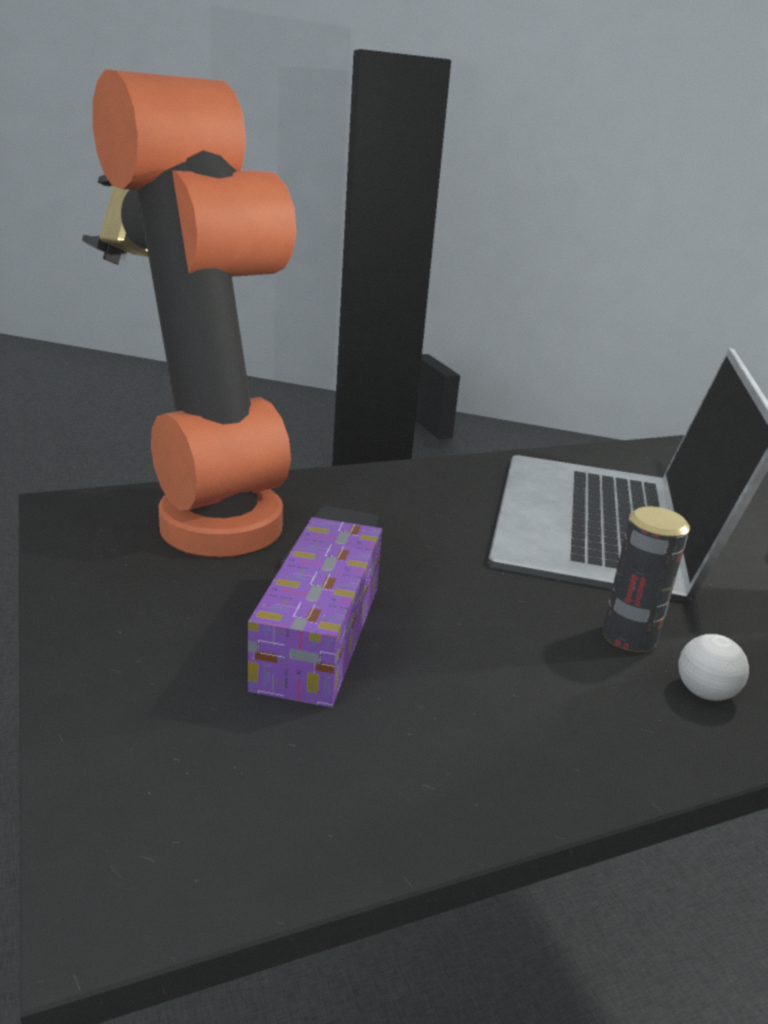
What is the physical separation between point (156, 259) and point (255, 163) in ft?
9.151

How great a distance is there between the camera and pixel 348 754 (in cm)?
61.7

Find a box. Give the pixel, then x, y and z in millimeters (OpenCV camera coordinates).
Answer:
(314, 613), at (-57, 83, 655)

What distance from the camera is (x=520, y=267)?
124.91 inches

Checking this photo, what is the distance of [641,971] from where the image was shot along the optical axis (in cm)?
123.5

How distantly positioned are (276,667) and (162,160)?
48.8cm

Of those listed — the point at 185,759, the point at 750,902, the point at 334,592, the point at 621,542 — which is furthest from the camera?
the point at 750,902

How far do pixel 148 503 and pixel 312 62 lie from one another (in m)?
2.730

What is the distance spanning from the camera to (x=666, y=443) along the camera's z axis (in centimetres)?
128.8

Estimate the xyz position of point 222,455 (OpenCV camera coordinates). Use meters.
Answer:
(-0.166, -0.058, 0.822)

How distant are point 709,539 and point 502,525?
232mm

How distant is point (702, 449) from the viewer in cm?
98.4

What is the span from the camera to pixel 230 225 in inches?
30.86

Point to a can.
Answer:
(644, 578)

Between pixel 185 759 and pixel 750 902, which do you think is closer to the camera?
pixel 185 759

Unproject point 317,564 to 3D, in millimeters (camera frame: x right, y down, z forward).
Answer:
(-60, 48, 725)

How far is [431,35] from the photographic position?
292.8cm

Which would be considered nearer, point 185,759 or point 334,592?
point 185,759

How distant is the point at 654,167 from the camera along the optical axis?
2.895 meters
